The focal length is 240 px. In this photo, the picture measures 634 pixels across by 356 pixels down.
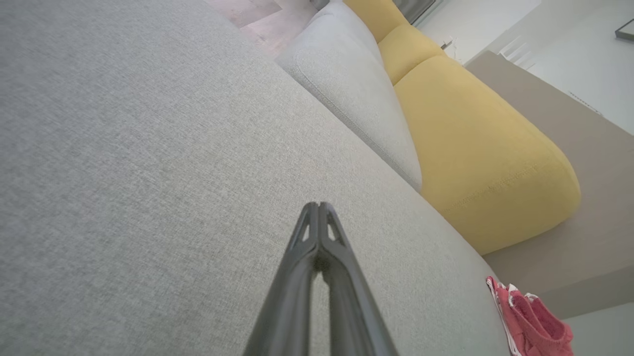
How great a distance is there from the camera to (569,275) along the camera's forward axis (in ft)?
2.118

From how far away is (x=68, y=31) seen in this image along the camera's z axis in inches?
6.64

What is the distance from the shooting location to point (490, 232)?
0.734 metres

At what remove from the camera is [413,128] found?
1087 mm

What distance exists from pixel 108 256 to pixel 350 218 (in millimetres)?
210

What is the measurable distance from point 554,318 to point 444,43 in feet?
7.619

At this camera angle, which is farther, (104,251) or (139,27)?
(139,27)

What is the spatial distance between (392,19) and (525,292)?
258.1 centimetres

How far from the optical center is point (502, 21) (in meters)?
1.578

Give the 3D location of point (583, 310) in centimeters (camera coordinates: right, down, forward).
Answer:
(81.4, 37.4, 68.3)

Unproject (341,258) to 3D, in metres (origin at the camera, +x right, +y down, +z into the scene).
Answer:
(0.007, 0.021, 0.073)

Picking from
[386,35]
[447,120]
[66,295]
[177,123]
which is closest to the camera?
[66,295]

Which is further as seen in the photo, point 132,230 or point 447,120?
point 447,120

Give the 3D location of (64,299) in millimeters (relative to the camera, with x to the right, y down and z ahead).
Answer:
(-119, 52, 106)

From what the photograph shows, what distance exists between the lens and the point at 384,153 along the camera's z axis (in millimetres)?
662

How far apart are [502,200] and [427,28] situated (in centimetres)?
265.7

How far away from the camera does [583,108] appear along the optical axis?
33.92 inches

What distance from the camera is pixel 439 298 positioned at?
1.035 ft

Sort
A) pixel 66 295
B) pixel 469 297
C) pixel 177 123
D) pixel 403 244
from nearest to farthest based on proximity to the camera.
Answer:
pixel 66 295 → pixel 177 123 → pixel 403 244 → pixel 469 297

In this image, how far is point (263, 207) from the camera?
20.1 centimetres

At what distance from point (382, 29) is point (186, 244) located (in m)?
2.894

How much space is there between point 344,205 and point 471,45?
6.862ft

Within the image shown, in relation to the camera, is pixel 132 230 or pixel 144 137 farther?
pixel 144 137
